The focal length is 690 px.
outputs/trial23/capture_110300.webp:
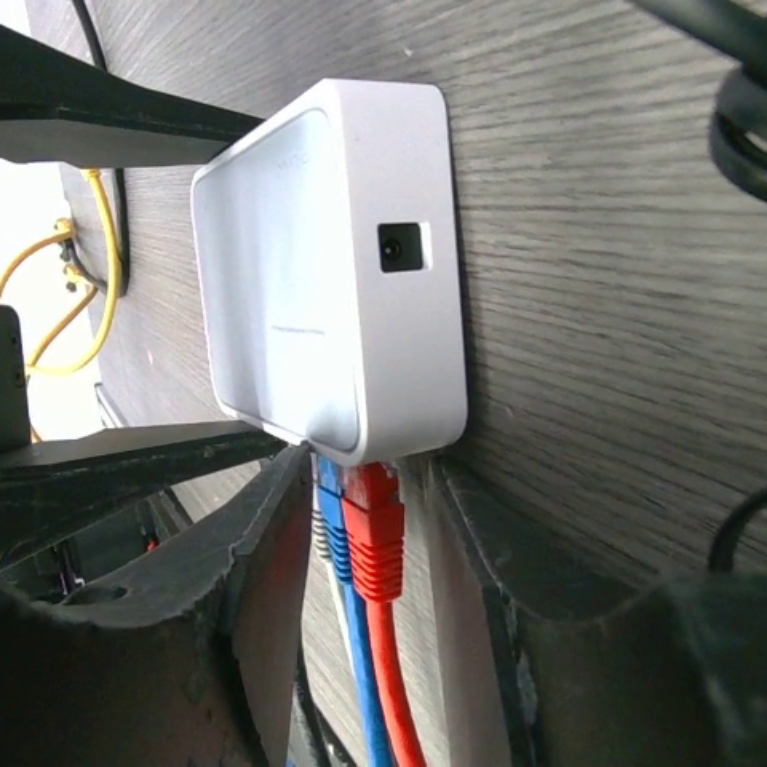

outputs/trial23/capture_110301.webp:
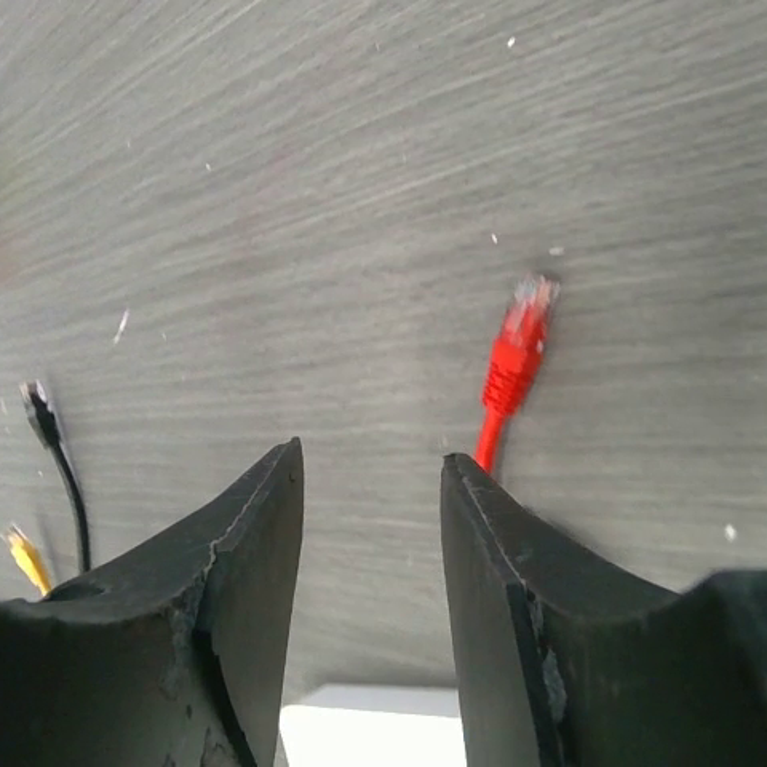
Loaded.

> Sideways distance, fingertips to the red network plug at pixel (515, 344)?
Right by 4.4 centimetres
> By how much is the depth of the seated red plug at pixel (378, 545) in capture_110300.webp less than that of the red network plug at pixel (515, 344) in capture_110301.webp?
5.8 centimetres
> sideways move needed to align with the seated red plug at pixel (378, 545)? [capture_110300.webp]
Right by 0.3 centimetres
